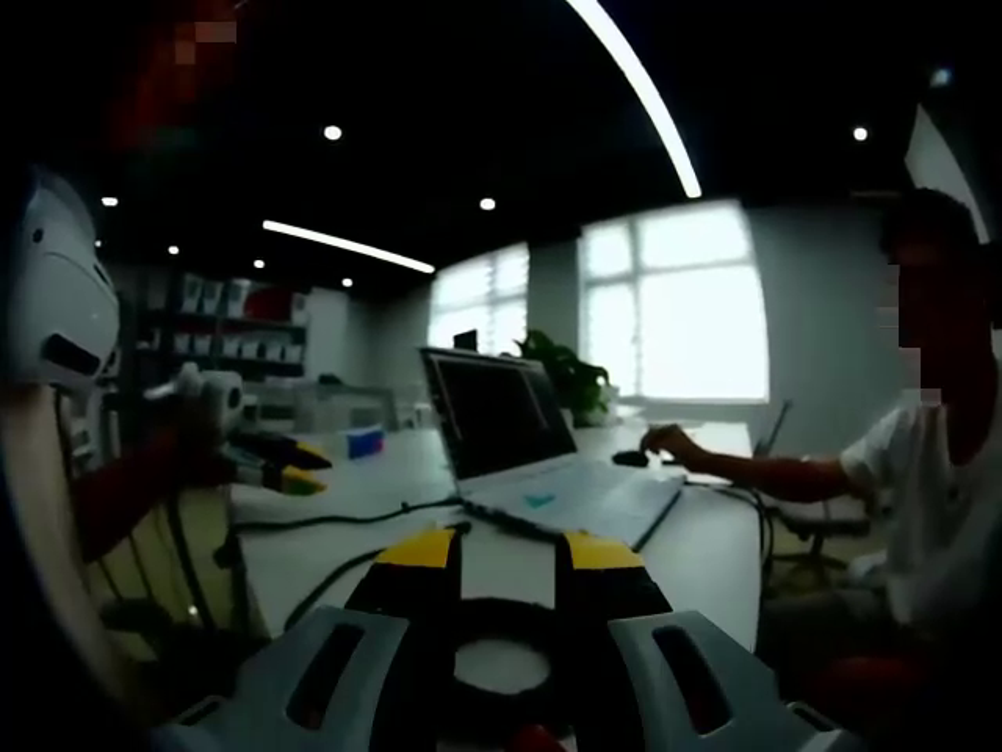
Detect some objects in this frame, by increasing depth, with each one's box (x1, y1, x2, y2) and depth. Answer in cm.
1. silver laptop: [421, 348, 683, 548]; 55.6 cm
2. green potted plant: [515, 329, 609, 426]; 92.9 cm
3. dark shelf: [219, 357, 304, 376]; 362.7 cm

